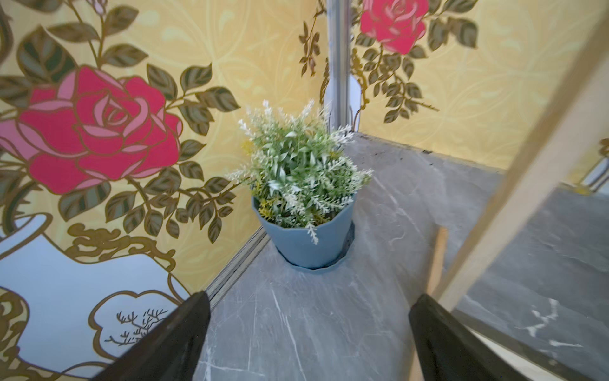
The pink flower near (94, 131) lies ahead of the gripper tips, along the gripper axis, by 13.4 centimeters.
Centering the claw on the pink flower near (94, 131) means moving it 19.7 centimeters left and 4.0 centimeters up.
